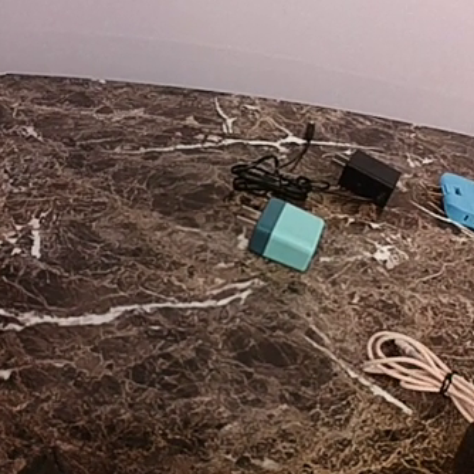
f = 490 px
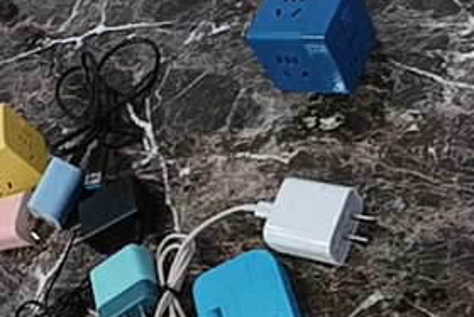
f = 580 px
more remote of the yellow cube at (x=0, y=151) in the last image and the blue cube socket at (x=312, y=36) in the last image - the yellow cube
